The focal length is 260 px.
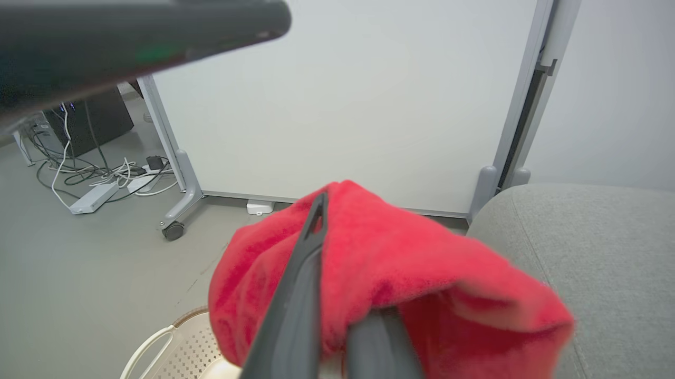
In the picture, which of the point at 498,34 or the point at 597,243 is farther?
the point at 498,34

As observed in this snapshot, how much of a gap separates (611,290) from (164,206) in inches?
48.36

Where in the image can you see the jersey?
(411, 263)

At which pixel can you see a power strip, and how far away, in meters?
(93, 197), 1.033 meters

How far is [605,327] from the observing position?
0.208m

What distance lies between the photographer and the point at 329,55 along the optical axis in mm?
612

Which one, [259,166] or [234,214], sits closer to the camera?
[259,166]

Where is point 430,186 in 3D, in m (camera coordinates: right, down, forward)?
(0.276, 0.000, 0.745)

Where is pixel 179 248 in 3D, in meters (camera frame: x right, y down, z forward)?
(-0.496, 0.200, 0.806)

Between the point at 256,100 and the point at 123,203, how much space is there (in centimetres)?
80.2

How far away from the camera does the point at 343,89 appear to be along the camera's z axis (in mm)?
647

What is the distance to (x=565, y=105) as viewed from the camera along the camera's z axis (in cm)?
55.8

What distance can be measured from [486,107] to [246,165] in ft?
2.305

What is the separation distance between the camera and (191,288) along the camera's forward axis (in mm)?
679

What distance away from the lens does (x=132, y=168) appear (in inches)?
48.97

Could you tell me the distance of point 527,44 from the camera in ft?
1.696

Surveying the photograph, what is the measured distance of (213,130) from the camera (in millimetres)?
798

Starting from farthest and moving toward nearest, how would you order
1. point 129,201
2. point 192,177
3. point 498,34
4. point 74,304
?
point 129,201, point 192,177, point 74,304, point 498,34

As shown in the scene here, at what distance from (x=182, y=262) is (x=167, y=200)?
0.409 meters
